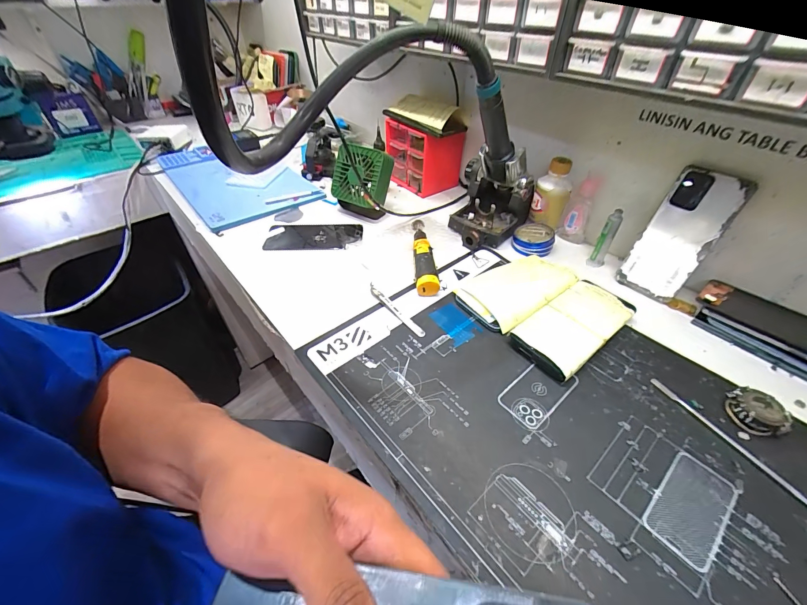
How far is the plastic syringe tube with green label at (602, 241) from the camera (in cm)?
50.3
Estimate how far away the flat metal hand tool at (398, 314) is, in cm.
44.3
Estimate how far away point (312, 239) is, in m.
0.568
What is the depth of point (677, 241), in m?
0.436
